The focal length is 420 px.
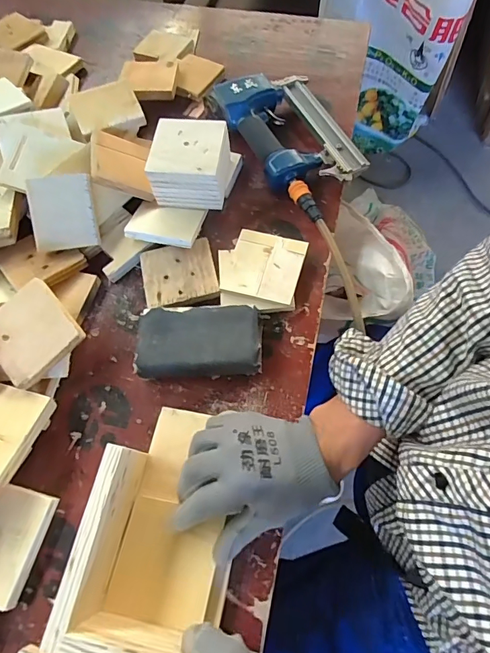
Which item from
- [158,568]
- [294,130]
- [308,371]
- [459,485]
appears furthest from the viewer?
[294,130]

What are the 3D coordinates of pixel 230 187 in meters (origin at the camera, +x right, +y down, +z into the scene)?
(-0.020, -0.202, 0.584)

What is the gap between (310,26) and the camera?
2.318 ft

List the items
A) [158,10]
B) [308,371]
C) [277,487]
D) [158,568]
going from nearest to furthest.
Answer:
1. [277,487]
2. [158,568]
3. [308,371]
4. [158,10]

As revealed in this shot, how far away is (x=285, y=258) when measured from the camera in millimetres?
523

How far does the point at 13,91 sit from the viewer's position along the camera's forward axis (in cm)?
57.1

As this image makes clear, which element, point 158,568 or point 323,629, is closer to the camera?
point 158,568

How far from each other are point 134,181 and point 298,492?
16.47 inches

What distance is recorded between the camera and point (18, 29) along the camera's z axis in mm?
692

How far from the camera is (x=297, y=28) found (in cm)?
70.5

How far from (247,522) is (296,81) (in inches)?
23.43

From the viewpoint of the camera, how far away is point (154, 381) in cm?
50.3

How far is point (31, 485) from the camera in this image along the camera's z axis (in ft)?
1.556

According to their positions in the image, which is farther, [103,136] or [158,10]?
[158,10]

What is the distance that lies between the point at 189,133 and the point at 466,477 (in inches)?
18.24

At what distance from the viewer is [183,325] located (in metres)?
0.488

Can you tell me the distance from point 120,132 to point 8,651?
0.574 m

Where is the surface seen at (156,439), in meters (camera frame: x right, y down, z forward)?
(-0.090, 0.112, 0.468)

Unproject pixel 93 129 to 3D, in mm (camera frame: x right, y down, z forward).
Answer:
(-208, -273, 558)

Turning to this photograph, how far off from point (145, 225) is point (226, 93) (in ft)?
0.772

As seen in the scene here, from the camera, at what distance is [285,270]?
20.36 inches

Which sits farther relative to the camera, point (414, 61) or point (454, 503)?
point (414, 61)

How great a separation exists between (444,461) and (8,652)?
0.414 meters
